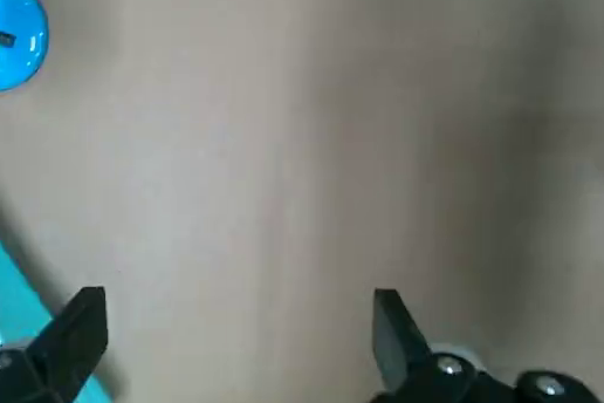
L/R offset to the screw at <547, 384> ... Right 0.065 m
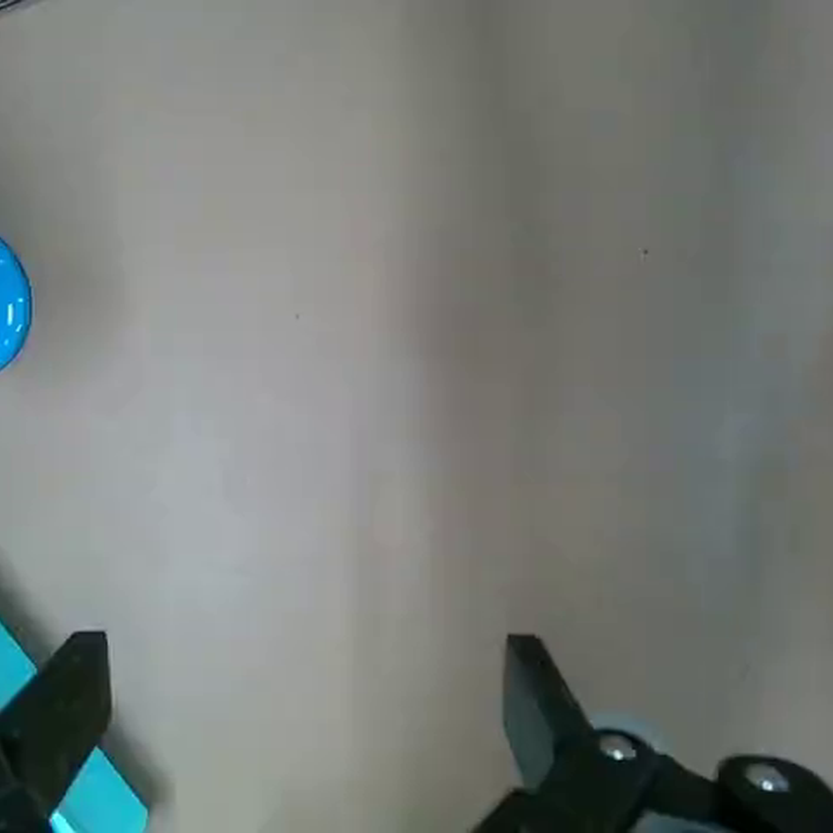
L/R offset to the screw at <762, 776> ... Right 0.065 m
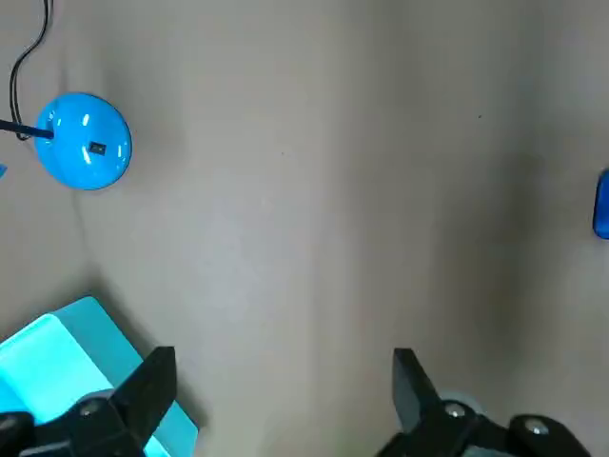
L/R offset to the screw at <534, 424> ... Right 0.065 m
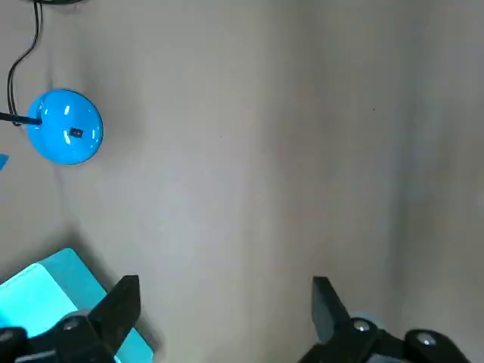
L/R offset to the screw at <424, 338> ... Right 0.065 m
